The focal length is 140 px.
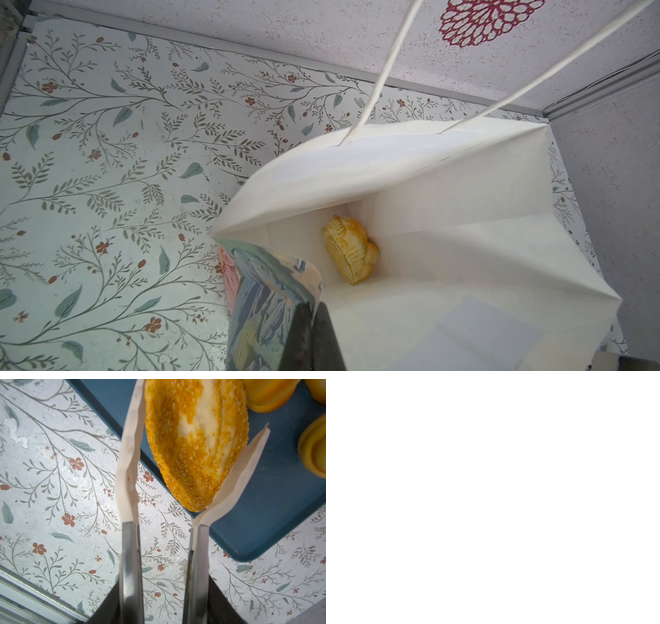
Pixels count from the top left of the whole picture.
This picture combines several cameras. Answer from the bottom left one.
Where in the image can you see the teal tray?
[269,517]

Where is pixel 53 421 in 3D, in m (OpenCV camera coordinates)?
(-0.123, -0.083, 0.154)

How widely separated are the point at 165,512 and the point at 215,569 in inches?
5.56

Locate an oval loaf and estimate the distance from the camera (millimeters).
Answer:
(194,442), 107 millimeters

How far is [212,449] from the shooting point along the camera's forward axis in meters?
0.11

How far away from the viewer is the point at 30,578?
21.6 centimetres

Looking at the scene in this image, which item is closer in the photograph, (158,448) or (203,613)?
(203,613)

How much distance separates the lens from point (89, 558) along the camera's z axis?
0.21 meters

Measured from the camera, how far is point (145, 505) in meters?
0.19

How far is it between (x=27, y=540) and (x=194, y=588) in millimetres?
242

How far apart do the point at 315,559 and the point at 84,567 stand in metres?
0.42

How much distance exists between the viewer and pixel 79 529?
19.7 centimetres

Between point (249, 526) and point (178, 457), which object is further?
point (249, 526)

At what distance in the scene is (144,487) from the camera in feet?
0.61

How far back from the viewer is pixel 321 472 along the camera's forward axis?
14.3cm

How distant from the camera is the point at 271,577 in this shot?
0.26 metres

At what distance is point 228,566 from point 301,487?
0.538 feet

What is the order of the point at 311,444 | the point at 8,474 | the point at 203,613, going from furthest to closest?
the point at 8,474
the point at 311,444
the point at 203,613

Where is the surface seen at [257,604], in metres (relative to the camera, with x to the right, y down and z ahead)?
(0.196, 0.200, 0.284)
